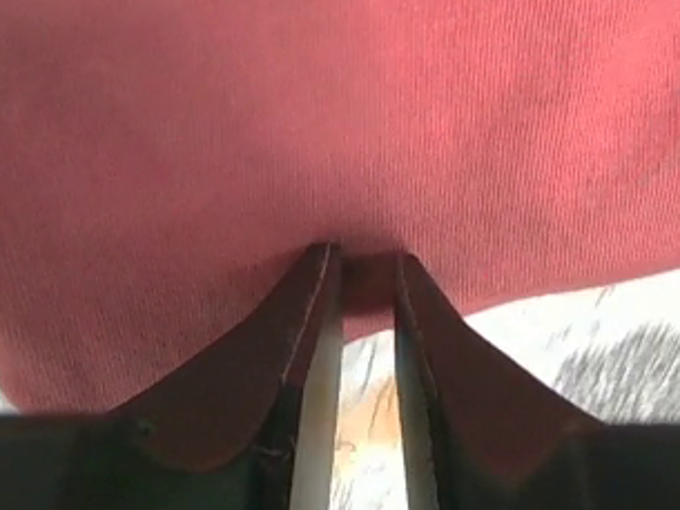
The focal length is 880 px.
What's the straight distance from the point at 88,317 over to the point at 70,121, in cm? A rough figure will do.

3 cm

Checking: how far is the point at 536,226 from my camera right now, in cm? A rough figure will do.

16 cm

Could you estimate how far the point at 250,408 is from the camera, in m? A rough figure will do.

0.08 m

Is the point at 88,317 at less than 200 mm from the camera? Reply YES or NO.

YES

